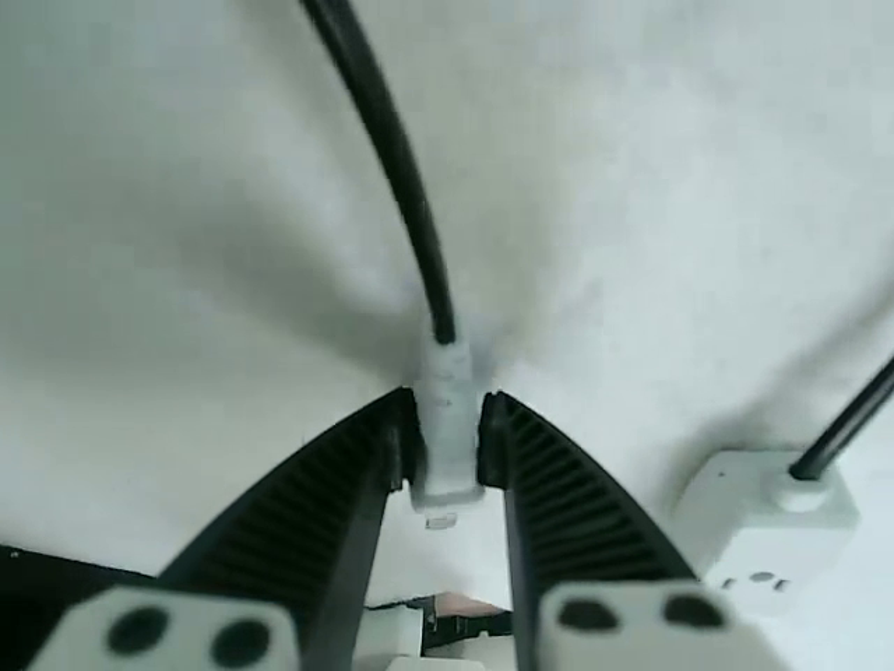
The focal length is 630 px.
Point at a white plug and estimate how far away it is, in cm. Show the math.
Position in the image: (756, 530)
Endpoints: (707, 462), (819, 573)
Apparent size = √((819 − 707)² + (573 − 462)²) = 158 px
Actual size ≈ 3.4 cm
Distance from the camera = focal length × actual size / apparent size = 630 × 3.4 / 158 = 13.6 cm
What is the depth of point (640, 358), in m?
0.116
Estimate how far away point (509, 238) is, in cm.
9.5
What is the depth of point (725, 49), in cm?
7.4
